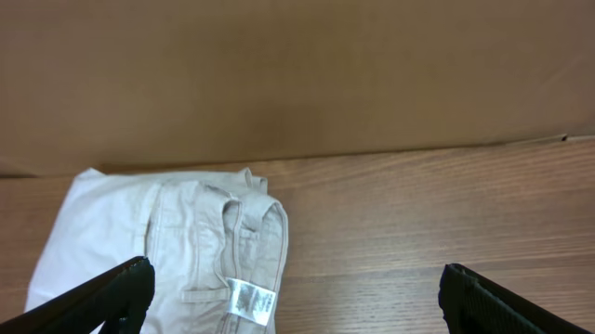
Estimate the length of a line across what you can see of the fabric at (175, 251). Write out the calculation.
Actual span ≈ 27.5 cm
Edges: (44, 251), (285, 251)
Span in the image = 285 - 44 = 241 px
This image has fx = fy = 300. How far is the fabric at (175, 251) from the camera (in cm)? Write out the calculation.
Depth = focal length × actual span / span in the image = 300 × 27.5 / 241 = 34.2 cm
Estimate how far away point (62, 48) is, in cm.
24.9
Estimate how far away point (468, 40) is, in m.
0.270
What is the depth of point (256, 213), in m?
0.350
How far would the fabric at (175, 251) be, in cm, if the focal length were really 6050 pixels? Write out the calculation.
Depth = focal length × actual span / span in the image = 6050 × 27.5 / 241 = 690.4 cm
